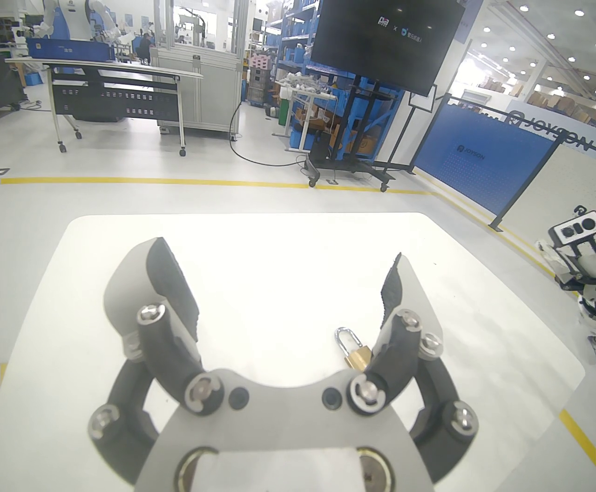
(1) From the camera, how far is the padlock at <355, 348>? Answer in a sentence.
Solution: The range from the camera to the padlock at <355, 348> is 0.349 metres.
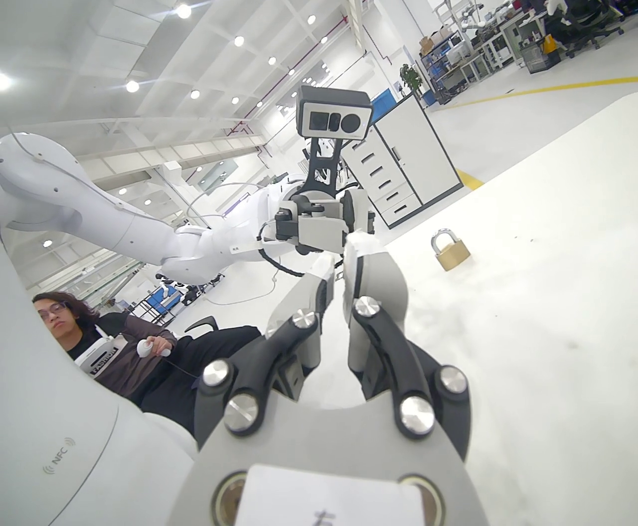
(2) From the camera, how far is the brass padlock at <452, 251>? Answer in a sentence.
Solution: The range from the camera to the brass padlock at <452, 251> is 0.342 metres.
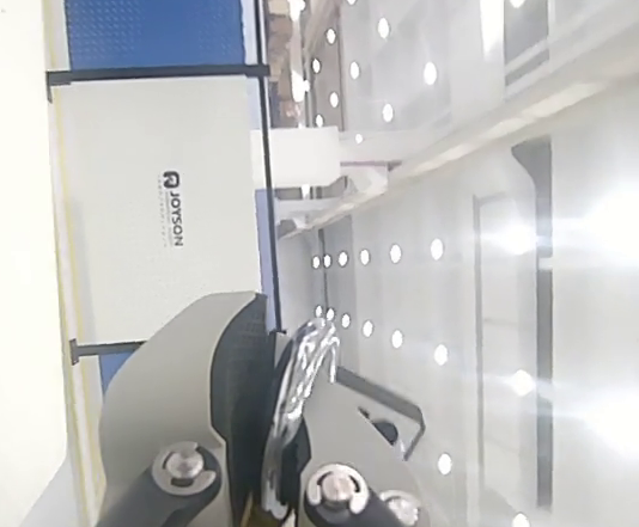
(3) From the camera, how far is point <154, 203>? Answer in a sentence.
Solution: The range from the camera to point <154, 203> is 2.371 metres.
